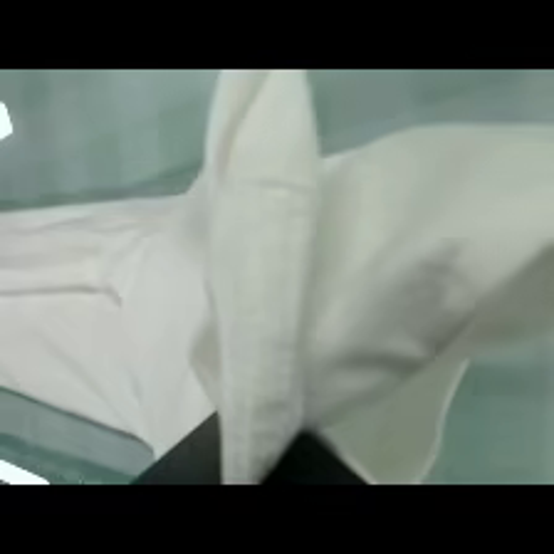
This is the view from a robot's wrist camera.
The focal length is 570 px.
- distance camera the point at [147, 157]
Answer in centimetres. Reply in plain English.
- Looks like 34.4 cm.
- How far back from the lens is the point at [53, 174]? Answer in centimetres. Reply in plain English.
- The point at [53, 174] sits about 41.8 cm away.
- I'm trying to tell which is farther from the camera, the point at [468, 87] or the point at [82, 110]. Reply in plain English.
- The point at [82, 110] is farther.
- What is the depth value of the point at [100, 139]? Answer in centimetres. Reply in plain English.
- Looks like 37.6 cm.
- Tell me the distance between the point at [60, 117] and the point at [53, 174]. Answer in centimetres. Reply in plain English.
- 4.1 cm
